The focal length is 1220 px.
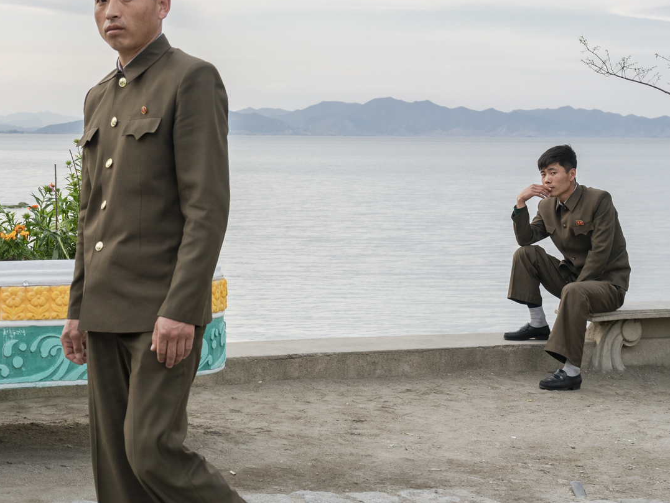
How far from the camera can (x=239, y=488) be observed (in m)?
5.54

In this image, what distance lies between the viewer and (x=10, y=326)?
5697 mm

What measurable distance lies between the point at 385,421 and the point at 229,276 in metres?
12.8

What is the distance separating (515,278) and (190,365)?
6252 millimetres

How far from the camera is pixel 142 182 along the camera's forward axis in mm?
3467

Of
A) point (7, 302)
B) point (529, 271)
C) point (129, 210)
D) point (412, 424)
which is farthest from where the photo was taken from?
point (529, 271)

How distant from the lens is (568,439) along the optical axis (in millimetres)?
7038

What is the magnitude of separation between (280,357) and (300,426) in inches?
55.3

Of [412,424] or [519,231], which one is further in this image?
[519,231]

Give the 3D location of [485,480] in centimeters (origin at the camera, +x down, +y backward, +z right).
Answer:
(111, -591, 73)

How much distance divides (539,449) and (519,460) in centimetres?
32

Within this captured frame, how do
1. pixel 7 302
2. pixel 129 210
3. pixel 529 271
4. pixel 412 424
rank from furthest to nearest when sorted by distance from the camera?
pixel 529 271, pixel 412 424, pixel 7 302, pixel 129 210

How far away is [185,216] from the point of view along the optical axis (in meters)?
3.46

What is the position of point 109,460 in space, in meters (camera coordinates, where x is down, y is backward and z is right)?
(0.61, -3.55, -0.66)

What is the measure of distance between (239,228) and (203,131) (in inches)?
1122

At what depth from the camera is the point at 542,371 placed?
9.26 meters

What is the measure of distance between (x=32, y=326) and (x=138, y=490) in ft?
7.77

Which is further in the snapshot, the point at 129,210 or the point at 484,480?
the point at 484,480

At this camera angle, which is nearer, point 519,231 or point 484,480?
point 484,480

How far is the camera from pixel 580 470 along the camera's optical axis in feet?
20.4

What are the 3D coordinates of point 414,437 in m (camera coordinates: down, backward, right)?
(1.06, -6.92, 0.45)

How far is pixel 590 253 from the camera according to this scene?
9.05 m

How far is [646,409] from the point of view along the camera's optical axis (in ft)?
26.4
